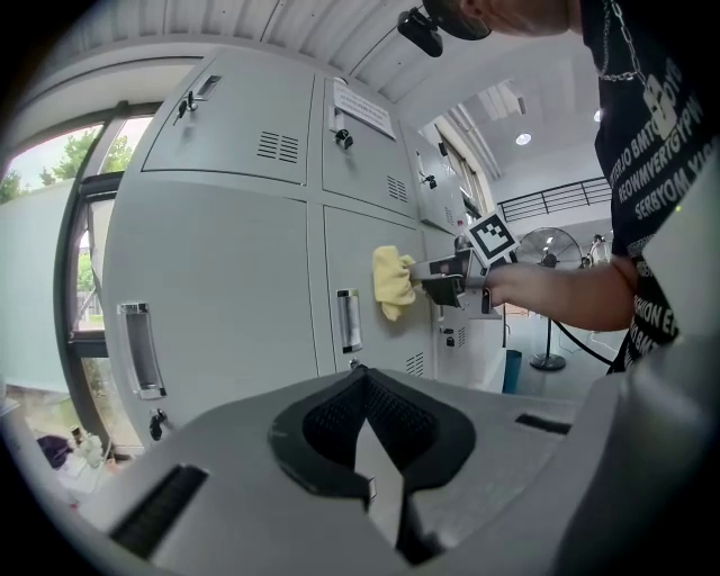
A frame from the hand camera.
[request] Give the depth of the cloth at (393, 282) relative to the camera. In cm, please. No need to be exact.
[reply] Roughly 27 centimetres from the viewpoint.
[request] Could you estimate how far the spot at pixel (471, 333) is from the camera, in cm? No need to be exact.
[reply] That's 62 centimetres.
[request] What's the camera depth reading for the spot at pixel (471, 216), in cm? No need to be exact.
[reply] It's roughly 317 centimetres from the lens.
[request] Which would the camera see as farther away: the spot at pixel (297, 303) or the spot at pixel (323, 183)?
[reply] The spot at pixel (323, 183) is the farther one.
